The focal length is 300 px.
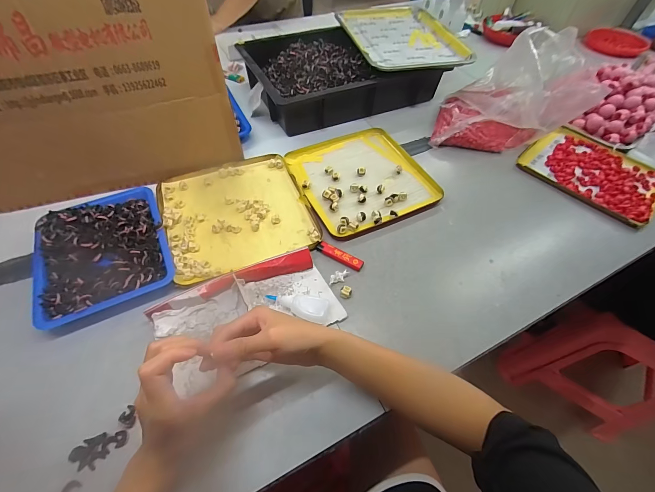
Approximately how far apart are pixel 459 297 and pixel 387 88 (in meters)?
0.489

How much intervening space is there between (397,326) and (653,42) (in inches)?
51.51

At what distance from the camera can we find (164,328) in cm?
40.4

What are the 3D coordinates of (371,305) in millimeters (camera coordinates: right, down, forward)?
(63, 86, 442)

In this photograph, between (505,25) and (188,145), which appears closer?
(188,145)

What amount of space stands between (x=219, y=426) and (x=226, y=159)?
17.70 inches

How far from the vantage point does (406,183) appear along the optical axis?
59.3 cm

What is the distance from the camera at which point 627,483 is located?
3.183 feet

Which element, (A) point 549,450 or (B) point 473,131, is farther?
(B) point 473,131

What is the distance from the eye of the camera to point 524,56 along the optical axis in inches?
22.35

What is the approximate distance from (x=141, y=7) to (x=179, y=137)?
183 mm

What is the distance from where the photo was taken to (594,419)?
96.5 centimetres

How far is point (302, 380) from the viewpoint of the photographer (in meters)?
0.376

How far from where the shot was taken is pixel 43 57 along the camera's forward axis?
413mm

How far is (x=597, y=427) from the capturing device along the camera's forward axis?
96.8cm

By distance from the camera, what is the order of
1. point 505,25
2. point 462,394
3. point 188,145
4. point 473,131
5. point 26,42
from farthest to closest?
point 505,25, point 473,131, point 188,145, point 26,42, point 462,394

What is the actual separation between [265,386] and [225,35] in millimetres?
1040

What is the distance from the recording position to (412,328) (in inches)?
17.13

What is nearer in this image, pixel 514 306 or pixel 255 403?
pixel 255 403

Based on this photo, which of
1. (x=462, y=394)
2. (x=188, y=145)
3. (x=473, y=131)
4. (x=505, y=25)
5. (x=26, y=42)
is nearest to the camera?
(x=462, y=394)

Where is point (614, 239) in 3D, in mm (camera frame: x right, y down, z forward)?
(492, -11, 521)

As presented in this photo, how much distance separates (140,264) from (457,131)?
64.3 centimetres

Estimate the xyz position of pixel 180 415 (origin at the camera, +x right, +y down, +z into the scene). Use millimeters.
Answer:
(-131, 151, 271)
